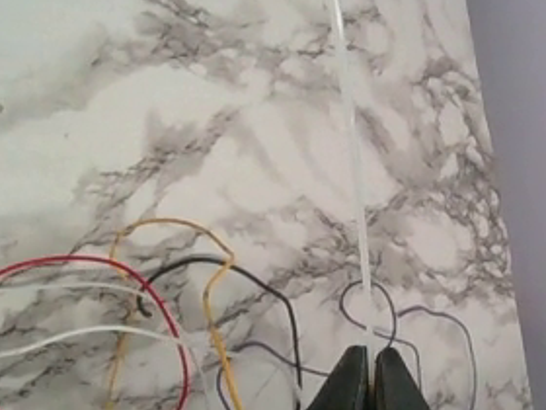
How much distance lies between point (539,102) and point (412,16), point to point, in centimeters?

approx 21.8 cm

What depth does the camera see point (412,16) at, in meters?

Depth: 0.661 m.

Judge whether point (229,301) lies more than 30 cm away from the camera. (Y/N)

Y.

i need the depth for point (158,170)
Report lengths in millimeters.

414 mm or so.

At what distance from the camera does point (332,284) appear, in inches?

I'd say 20.0 in.

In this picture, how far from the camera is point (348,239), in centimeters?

It's roughly 53.2 cm from the lens.

